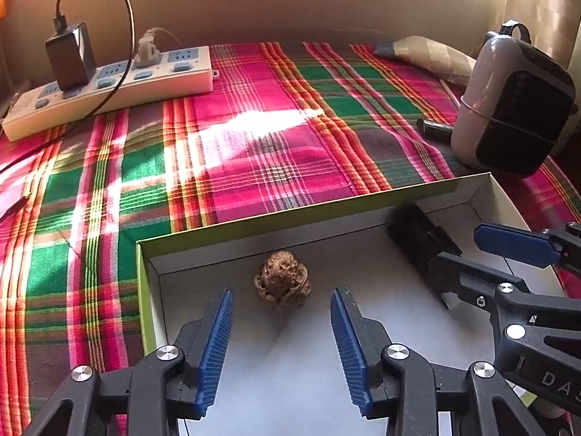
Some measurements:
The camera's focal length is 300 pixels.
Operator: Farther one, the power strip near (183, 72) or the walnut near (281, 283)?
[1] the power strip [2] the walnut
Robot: 1
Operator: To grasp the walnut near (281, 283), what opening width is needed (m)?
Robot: 0.025 m
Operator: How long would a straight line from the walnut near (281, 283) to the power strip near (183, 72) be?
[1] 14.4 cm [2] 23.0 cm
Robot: 2
